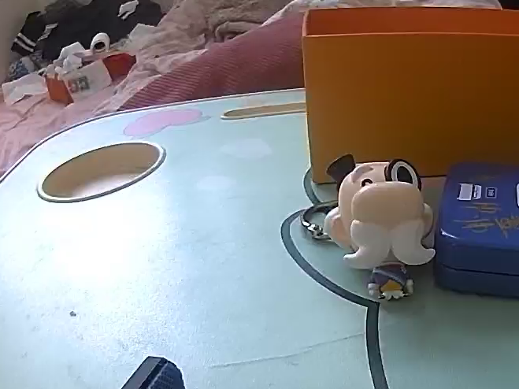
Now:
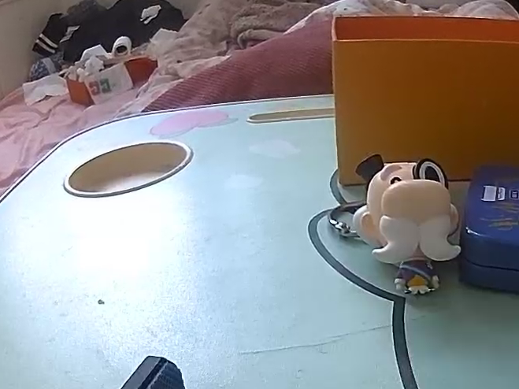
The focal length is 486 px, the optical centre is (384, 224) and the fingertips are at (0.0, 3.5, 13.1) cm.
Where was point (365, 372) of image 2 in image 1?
[337, 383]
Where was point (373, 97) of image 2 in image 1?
[345, 93]
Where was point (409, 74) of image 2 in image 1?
[382, 69]
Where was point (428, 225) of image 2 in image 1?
[400, 229]
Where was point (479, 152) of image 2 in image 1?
[454, 148]
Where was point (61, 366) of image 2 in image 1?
[33, 384]
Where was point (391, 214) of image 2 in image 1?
[362, 218]
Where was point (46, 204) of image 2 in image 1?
[20, 211]
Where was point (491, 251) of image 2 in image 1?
[466, 254]
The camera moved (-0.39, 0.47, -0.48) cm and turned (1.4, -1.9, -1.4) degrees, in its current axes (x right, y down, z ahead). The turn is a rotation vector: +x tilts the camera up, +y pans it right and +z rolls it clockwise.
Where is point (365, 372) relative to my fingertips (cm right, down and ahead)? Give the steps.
Match in image 1: (337, 383)
Lens distortion: too large to triangulate
Depth by eye ≈ 12.5 cm
Right of the camera = (x − centre x) × depth / focal length = (365 − 384) × 12.5 / 486 = -0.5 cm
Down from the camera = (y − centre y) × depth / focal length = (372 − 224) × 12.5 / 486 = 3.8 cm
Offset = (right, down, depth) − fingertips = (-0.5, 3.8, 12.5) − (0.0, 3.5, 13.1) = (-0.5, 0.3, -0.6) cm
Is that point where the fingertips would close? yes
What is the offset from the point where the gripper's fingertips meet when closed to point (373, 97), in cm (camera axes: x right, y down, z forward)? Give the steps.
Match in image 1: (345, 93)
Lens distortion: small
Without the rotation = (345, 93) rotated by (-1.4, 1.9, 1.4) degrees = (364, 105)
Disparity in x = 364 − 373 = -9 px, too small to triangulate
Depth by eye ≈ 20.2 cm
Right of the camera = (x − centre x) × depth / focal length = (373 − 384) × 20.2 / 486 = -0.5 cm
Down from the camera = (y − centre y) × depth / focal length = (97 − 224) × 20.2 / 486 = -5.3 cm
Offset = (right, down, depth) − fingertips = (-0.5, -5.3, 20.2) − (0.0, 3.5, 13.1) = (-0.5, -8.8, 7.1) cm
Is that point where the fingertips would close? no
